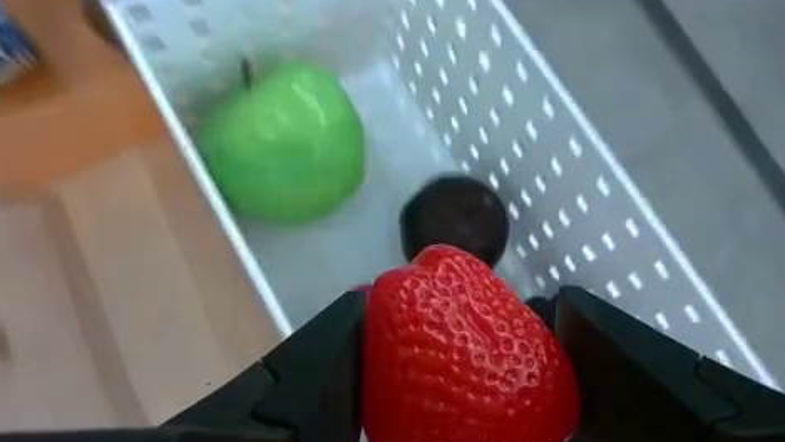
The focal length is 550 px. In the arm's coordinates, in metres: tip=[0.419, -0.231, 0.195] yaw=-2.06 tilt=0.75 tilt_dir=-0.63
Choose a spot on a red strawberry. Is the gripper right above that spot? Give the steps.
Red strawberry: pixel (466, 380)
Spot straight below the gripper: (475, 319)
Gap right in the picture ≈ -0.005 m
Gap up in the picture ≈ -0.013 m
Picture right, in the arm's axes = (cos(yaw), sin(yaw)) = (cos(-2.06), sin(-2.06)) = (-0.470, -0.883)
Picture up, in the arm's axes = (-sin(yaw), cos(yaw)) = (0.883, -0.470)
Move = gap right × picture right + gap up × picture up = -0.005 × (-0.470, -0.883) + (-0.013) × (0.883, -0.470) = (-0.009, 0.011) m
Goal = tip + move = (0.419, -0.231) + (-0.009, 0.011) = (0.410, -0.220) m
Distance to move = √((-0.009)² + 0.011²) = 0.014 m
Lined up (within 0.02 m)? 0.014 < 0.02, so yes
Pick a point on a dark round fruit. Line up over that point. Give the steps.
Dark round fruit: pixel (456, 218)
Spot straight below the gripper: (475, 319)
Gap right in the picture ≈ 0.024 m (measured parallel to the ground, though from here the point appears left of the landing spot)
Gap up in the picture ≈ 0.080 m
Picture right, in the arm's axes = (cos(yaw), sin(yaw)) = (cos(-2.06), sin(-2.06)) = (-0.470, -0.883)
Picture up, in the arm's axes = (-sin(yaw), cos(yaw)) = (0.883, -0.470)
Move = gap right × picture right + gap up × picture up = 0.024 × (-0.470, -0.883) + 0.080 × (0.883, -0.470) = (0.059, -0.059) m
Goal = tip + move = (0.419, -0.231) + (0.059, -0.059) = (0.478, -0.290) m
Distance to move = √(0.059² + (-0.059)²) = 0.083 m
Already lined up (within 0.02 m)? 0.083 ≥ 0.02, so no
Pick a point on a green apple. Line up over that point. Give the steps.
Green apple: pixel (280, 143)
Spot straight below the gripper: (475, 319)
Gap right in the picture ≈ -0.059 m
Gap up in the picture ≈ 0.100 m
Picture right, in the arm's axes = (cos(yaw), sin(yaw)) = (cos(-2.06), sin(-2.06)) = (-0.470, -0.883)
Picture up, in the arm's axes = (-sin(yaw), cos(yaw)) = (0.883, -0.470)
Move = gap right × picture right + gap up × picture up = -0.059 × (-0.470, -0.883) + 0.100 × (0.883, -0.470) = (0.116, 0.005) m
Goal = tip + move = (0.419, -0.231) + (0.116, 0.005) = (0.535, -0.226) m
Distance to move = √(0.116² + 0.005²) = 0.116 m
Already lined up (within 0.02 m)? 0.116 ≥ 0.02, so no
